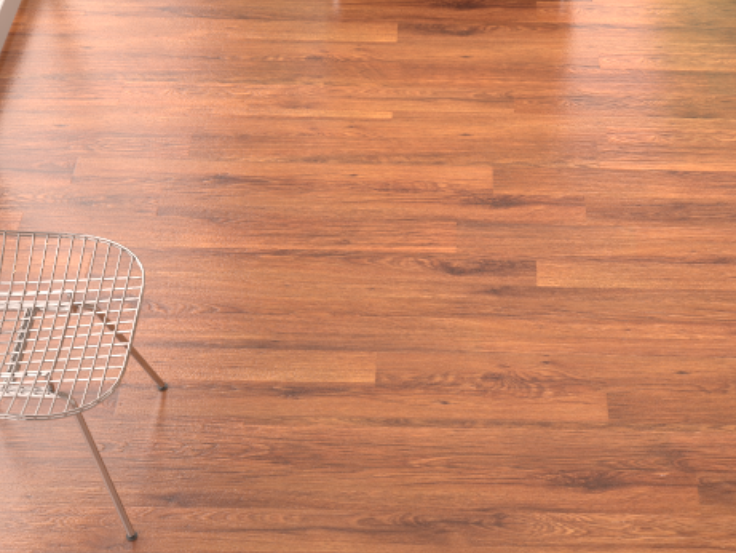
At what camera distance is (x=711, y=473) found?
3.32m

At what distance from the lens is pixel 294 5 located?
4.77m

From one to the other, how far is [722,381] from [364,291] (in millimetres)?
973

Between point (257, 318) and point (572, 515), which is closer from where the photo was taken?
point (572, 515)

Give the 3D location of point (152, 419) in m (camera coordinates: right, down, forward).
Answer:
(-0.52, 0.35, 3.49)

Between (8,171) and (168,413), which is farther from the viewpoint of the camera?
(8,171)

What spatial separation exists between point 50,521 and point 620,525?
131 cm

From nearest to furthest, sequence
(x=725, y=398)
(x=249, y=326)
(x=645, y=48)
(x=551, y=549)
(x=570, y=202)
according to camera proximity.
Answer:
(x=551, y=549) < (x=725, y=398) < (x=249, y=326) < (x=570, y=202) < (x=645, y=48)

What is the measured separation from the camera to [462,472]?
3347mm

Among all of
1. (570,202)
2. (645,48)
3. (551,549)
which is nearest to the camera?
(551,549)

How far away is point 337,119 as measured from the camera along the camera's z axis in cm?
432

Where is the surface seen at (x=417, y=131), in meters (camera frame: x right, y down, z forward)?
(0.15, -0.44, 4.28)

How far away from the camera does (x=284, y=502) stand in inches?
130

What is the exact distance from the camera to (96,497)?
333 centimetres

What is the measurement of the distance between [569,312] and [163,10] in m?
1.87

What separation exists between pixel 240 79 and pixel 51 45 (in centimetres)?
64

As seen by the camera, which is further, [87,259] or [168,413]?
[87,259]

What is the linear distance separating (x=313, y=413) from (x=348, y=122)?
3.78 feet

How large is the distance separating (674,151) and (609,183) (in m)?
0.26

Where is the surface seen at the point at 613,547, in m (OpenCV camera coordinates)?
(0.56, 0.62, 3.18)

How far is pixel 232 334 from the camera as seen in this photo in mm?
3689

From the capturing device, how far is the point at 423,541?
3211 millimetres

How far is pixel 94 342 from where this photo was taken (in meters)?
3.68
